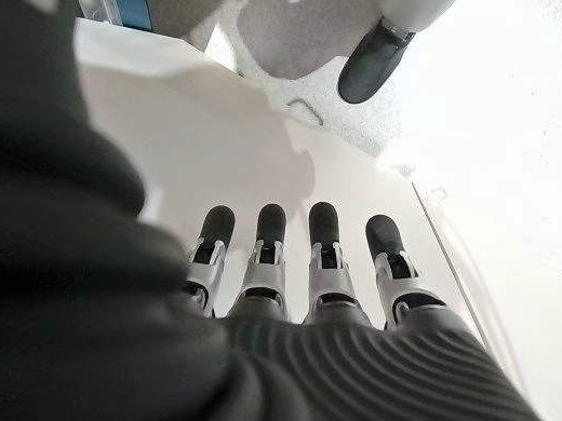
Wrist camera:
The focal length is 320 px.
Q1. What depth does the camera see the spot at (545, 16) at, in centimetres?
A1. Roughly 43.9cm

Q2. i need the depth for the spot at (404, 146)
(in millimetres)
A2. Roughly 527mm

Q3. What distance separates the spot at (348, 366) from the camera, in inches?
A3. Roughly 2.4in

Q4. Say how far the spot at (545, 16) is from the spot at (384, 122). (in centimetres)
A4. Roughly 23.4cm

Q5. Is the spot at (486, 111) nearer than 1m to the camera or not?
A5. Yes

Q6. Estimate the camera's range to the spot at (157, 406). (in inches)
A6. Roughly 1.8in

